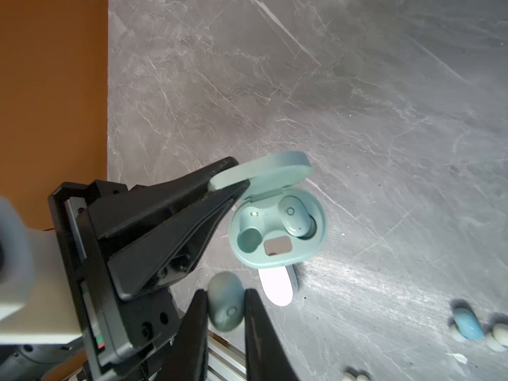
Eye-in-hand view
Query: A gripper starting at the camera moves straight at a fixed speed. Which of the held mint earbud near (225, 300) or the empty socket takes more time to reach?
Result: The empty socket
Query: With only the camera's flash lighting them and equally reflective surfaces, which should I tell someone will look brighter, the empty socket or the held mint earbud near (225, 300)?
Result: The held mint earbud
